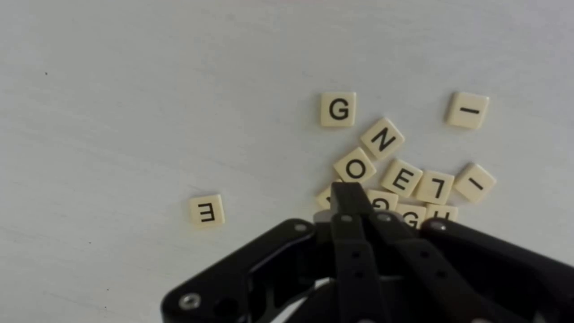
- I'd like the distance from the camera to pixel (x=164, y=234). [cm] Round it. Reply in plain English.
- The estimated depth of pixel (x=164, y=234) from the camera is 20 centimeters.
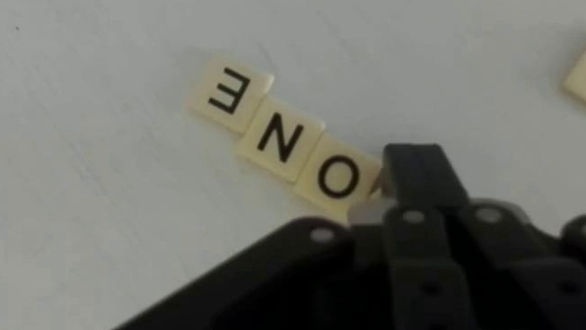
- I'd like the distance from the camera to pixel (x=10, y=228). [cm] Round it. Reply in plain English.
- The estimated depth of pixel (x=10, y=228) from the camera is 19 centimeters.
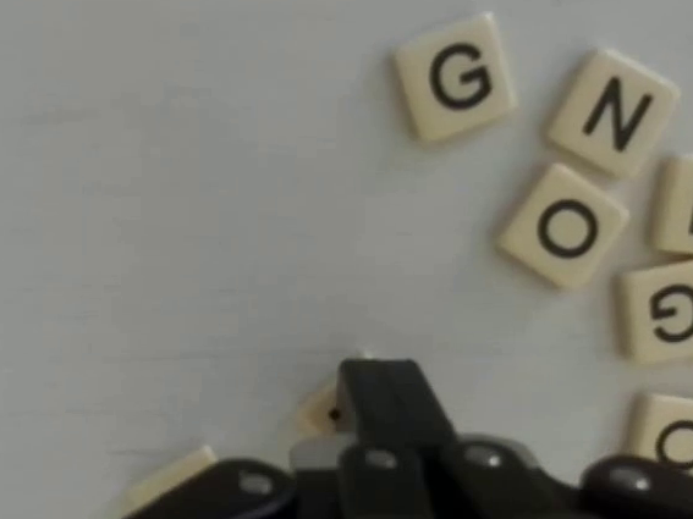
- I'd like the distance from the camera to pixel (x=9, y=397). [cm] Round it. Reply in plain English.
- The estimated depth of pixel (x=9, y=397) from the camera is 17 centimeters.
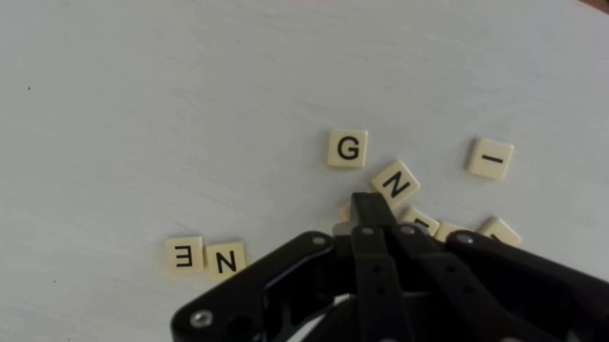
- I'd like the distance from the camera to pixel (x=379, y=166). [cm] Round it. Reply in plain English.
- The estimated depth of pixel (x=379, y=166) from the camera is 18 centimeters.
